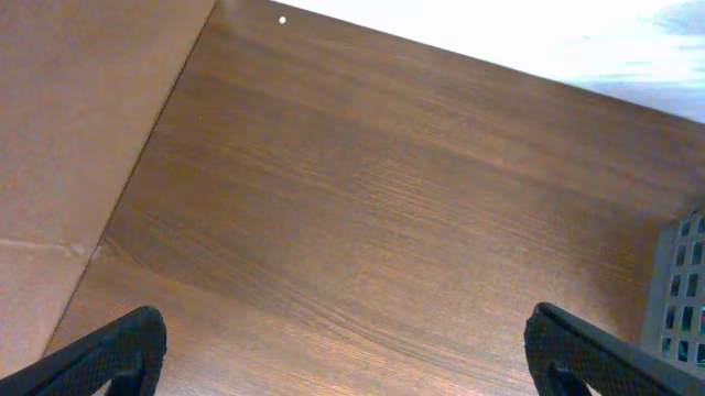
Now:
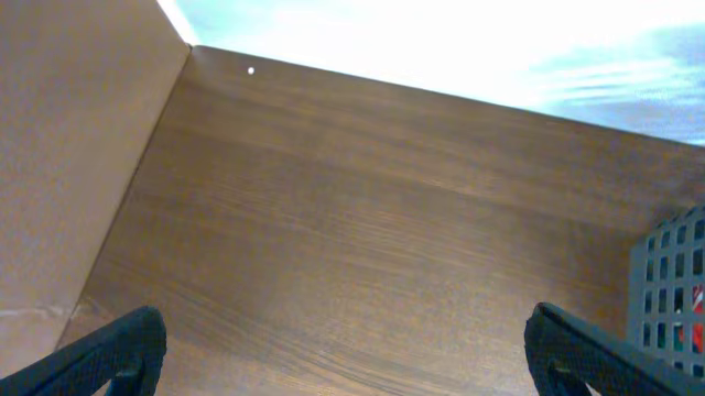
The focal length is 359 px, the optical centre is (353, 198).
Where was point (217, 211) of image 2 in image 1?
[241, 163]
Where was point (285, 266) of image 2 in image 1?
[308, 224]
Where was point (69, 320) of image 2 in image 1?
[90, 260]
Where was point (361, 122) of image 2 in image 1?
[394, 83]
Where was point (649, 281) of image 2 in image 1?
[679, 265]
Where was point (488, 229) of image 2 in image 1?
[516, 202]
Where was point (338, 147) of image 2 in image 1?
[369, 108]
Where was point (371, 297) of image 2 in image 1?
[393, 261]
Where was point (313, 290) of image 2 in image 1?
[335, 250]
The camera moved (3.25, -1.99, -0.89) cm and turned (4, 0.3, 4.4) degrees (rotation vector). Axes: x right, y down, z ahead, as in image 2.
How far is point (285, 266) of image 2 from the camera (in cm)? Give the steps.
Same point in image 1: (308, 224)
Lens distortion: small
Corrected for the turn = (308, 224) rotated by (-4, -0.3, -4.4) degrees = (309, 253)
Parallax in x = 309 - 285 = 24 px
Pixels from centre = 309 - 353 = -44 px
Depth = (focal length × move right - pixels from centre × move ahead) / parallax = (359 × 3.25 - (-44) × (-0.89)) / 24 = (1166.75 - 39.16) / 24 = 1127.59 / 24 = 47.0 cm
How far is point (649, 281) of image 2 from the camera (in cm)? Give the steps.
Same point in image 1: (679, 265)
Lens distortion: small
Corrected for the turn = (679, 265) rotated by (-4, -0.3, -4.4) degrees = (685, 265)
Parallax in x = 685 - 649 = 36 px
Pixels from centre = 685 - 353 = 332 px
Depth = (focal length × move right - pixels from centre × move ahead) / parallax = (359 × 3.25 - 332 × (-0.89)) / 36 = (1166.75 - (-295.48)) / 36 = 1462.23 / 36 = 40.6 cm
